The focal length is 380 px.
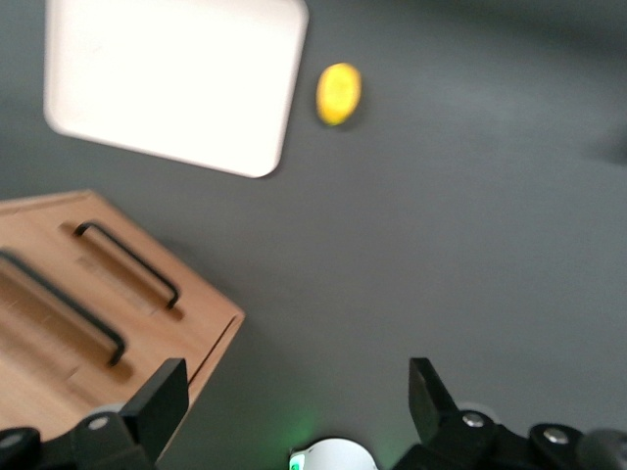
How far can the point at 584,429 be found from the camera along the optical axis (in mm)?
683

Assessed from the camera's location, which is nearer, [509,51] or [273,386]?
[509,51]

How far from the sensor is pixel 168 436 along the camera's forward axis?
121 mm

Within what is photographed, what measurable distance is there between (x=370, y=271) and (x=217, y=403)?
393 mm

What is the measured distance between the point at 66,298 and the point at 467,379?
2.078 feet

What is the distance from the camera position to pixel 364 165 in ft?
1.957

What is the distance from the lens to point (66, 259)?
18.71 inches

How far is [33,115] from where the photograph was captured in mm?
609

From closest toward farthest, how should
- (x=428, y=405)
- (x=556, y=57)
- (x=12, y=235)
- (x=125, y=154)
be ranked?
(x=428, y=405) → (x=12, y=235) → (x=556, y=57) → (x=125, y=154)

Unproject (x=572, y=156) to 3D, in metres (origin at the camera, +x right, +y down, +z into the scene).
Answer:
(0.390, -0.121, 0.572)

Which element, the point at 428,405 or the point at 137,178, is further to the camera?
the point at 137,178

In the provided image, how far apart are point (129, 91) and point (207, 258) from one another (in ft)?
0.960

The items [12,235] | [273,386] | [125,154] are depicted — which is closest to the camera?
[12,235]

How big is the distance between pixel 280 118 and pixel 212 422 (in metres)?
0.585

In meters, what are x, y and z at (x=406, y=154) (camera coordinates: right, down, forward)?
(0.137, -0.127, 0.588)

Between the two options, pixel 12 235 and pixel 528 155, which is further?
pixel 528 155

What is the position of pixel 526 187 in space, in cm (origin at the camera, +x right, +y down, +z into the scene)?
(32.7, -7.5, 58.8)

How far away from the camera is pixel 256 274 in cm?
65.3

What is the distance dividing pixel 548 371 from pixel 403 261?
0.331 metres

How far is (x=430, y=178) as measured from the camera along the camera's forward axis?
59.5 cm

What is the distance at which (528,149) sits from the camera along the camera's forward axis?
574 mm

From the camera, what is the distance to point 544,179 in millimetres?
583

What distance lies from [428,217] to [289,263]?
0.794ft
